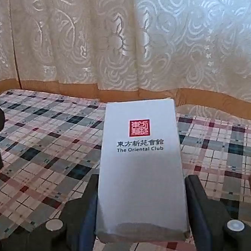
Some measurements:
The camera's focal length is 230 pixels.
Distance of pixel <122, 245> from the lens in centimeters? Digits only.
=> 17.6
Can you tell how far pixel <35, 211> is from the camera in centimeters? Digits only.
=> 21.0
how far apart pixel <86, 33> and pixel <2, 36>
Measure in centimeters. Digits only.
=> 23.3
